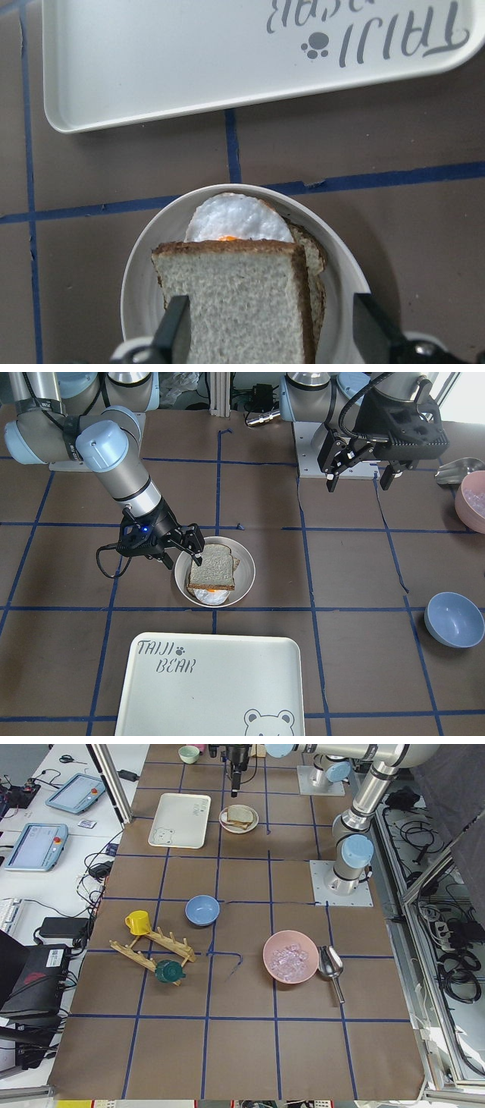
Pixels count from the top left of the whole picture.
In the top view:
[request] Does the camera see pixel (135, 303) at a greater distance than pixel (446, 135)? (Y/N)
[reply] Y
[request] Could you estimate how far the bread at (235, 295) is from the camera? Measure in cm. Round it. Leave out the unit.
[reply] 23
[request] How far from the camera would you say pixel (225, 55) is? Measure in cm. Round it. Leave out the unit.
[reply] 29
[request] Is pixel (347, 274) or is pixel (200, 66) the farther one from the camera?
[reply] pixel (200, 66)
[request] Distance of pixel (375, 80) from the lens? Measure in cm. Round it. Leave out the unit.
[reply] 23
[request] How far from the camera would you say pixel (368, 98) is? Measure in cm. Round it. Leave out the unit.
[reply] 24
